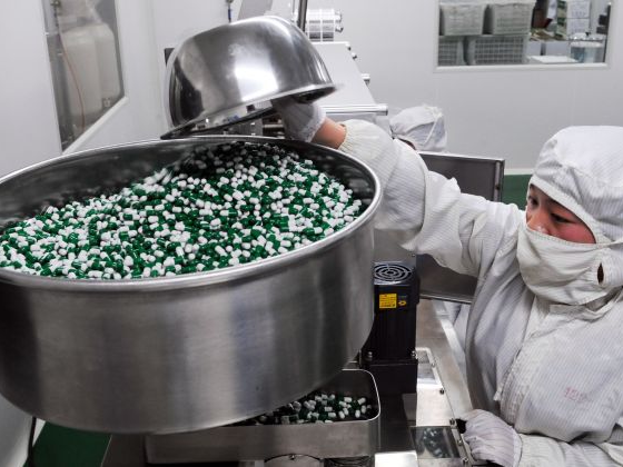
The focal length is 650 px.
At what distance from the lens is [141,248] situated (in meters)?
0.72

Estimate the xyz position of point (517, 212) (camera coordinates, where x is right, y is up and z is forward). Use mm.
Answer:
(435, 43, 1365)

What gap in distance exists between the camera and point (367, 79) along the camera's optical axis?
2.39 metres

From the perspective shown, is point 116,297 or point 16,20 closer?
point 116,297

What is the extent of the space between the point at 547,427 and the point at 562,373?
4.2 inches

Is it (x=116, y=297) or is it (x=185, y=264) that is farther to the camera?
(x=185, y=264)

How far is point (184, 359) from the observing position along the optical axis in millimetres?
577

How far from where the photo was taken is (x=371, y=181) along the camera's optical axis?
0.83 metres

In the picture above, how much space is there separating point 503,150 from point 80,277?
13.8ft

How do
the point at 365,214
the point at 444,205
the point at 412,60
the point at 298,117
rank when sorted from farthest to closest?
1. the point at 412,60
2. the point at 444,205
3. the point at 298,117
4. the point at 365,214

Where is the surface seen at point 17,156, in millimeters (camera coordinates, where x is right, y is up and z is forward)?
(-810, 213, 1827)

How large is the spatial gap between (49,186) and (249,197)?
29 centimetres

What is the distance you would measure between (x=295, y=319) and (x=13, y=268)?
0.33m

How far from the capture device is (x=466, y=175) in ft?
5.36

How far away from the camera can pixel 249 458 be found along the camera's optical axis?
0.87 meters

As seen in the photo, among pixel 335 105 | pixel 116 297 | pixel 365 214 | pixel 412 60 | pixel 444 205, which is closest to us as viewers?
pixel 116 297

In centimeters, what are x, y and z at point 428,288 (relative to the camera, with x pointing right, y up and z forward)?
(28, -13, 157)

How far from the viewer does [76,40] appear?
8.25 feet

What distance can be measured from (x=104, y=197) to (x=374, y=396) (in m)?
0.49

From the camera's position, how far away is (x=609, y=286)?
1.17m

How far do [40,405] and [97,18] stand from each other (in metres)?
2.55

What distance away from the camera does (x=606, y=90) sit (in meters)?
4.39

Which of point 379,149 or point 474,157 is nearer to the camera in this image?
point 379,149
